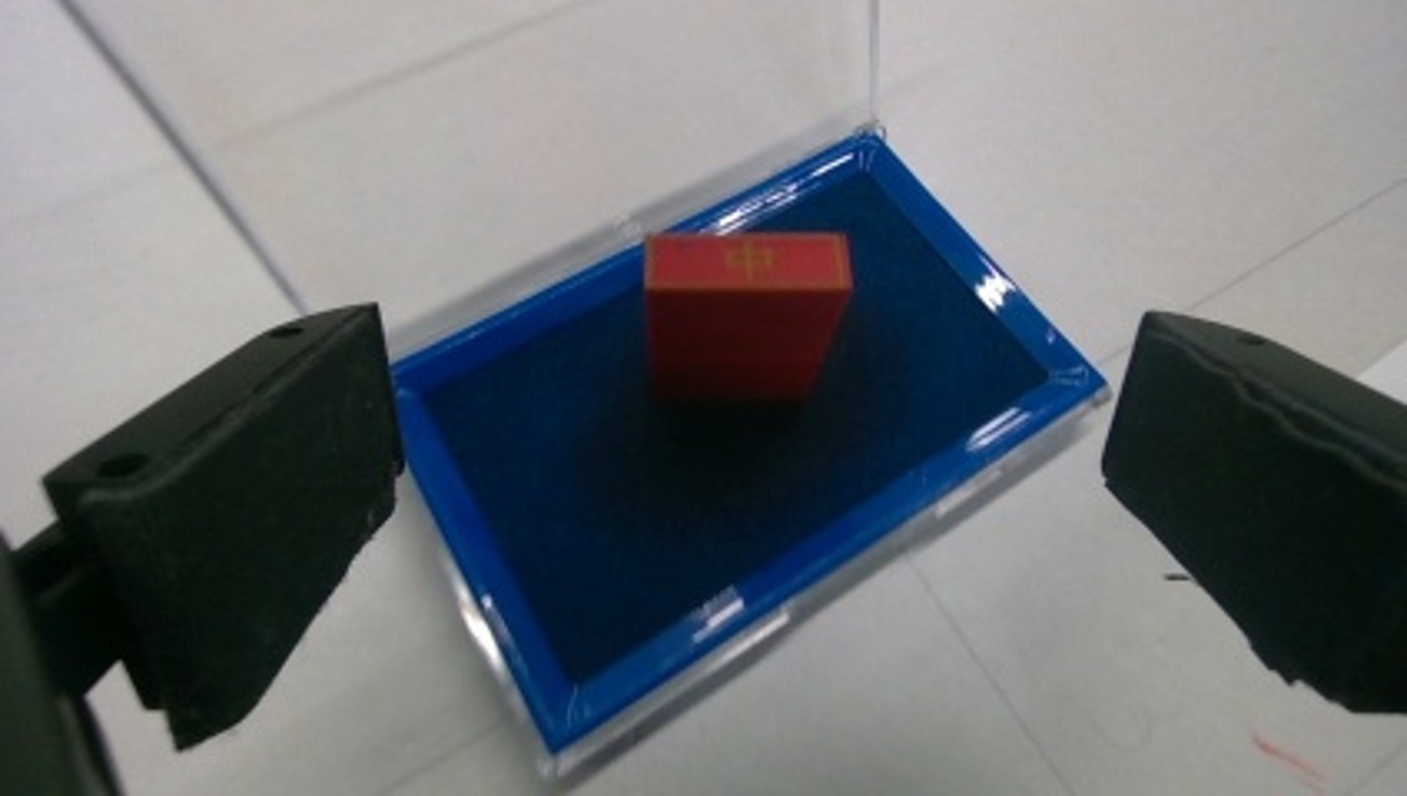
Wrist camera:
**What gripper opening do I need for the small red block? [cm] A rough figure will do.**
3 centimetres.

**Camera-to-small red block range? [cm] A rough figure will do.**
12 centimetres.

